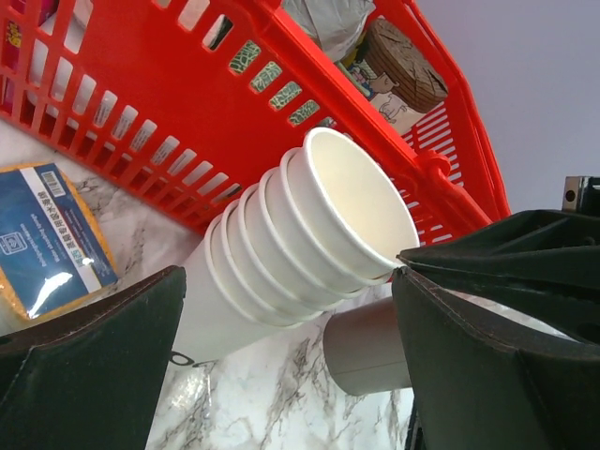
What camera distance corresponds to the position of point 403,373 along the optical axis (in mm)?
389

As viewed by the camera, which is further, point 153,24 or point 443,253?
point 153,24

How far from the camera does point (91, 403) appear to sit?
8.5 centimetres

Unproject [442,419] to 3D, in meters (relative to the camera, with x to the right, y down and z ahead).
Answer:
(0.038, 0.051, 0.097)

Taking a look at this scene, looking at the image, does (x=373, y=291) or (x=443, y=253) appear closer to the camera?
(x=443, y=253)

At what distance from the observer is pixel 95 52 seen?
21.7 centimetres

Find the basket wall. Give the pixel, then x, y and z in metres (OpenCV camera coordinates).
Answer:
(187,112), at (-0.076, -0.077, 0.242)

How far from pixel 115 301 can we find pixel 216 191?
0.686 feet

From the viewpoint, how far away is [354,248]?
0.535 feet

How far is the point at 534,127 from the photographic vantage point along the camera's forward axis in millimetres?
541

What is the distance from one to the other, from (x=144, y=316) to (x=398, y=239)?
0.145 m

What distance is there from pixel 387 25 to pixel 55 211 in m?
0.381

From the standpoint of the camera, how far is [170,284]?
135mm

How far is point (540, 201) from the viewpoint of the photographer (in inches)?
23.20

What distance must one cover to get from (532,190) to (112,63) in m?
0.610

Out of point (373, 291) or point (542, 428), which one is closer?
point (542, 428)

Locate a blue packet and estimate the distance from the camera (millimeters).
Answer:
(47, 244), 248 millimeters

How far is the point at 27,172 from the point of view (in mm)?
257

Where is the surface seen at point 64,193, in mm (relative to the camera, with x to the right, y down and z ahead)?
(-176, -26, 268)
